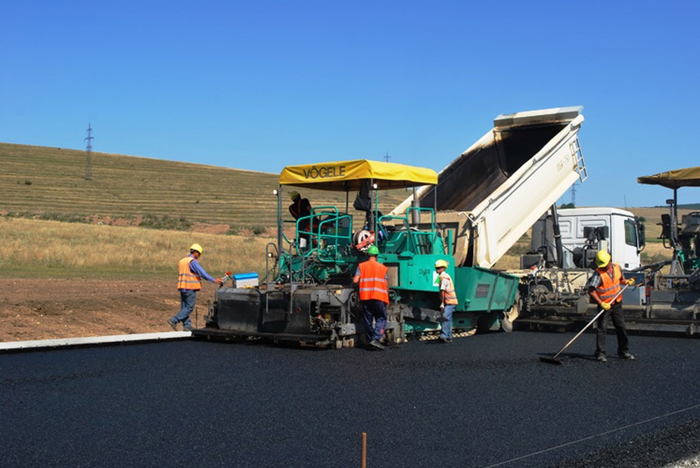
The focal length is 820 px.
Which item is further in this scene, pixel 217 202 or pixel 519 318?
pixel 217 202

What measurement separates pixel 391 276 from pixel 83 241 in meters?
18.7

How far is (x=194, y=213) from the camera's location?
45.4 m

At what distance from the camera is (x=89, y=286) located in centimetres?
1673

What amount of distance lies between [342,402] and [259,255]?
67.3 feet

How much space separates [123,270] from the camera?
2170 centimetres

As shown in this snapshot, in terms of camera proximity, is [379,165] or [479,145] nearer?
[379,165]

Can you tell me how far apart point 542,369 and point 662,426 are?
249 cm

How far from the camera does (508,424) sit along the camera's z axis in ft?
20.2

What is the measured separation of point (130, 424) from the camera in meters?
5.98

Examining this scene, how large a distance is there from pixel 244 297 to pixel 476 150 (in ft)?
17.3

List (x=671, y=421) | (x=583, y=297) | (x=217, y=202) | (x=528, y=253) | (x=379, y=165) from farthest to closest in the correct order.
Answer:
(x=217, y=202)
(x=528, y=253)
(x=583, y=297)
(x=379, y=165)
(x=671, y=421)

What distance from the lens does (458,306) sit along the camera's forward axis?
37.8 ft

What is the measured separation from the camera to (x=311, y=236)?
10719 mm

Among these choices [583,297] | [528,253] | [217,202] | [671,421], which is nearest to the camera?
[671,421]

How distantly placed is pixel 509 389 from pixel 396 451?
8.00 ft

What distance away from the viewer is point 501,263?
22406mm

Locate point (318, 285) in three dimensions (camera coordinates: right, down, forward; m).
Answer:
(-0.39, 0.64, 10.09)

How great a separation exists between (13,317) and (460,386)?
810 centimetres

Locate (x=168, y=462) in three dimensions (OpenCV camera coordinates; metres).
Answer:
(-1.13, 1.41, 5.04)

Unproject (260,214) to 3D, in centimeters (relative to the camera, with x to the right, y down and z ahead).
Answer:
(-507, -109, 4625)

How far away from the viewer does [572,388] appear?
764cm

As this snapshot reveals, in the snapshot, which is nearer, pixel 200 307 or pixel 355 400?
pixel 355 400
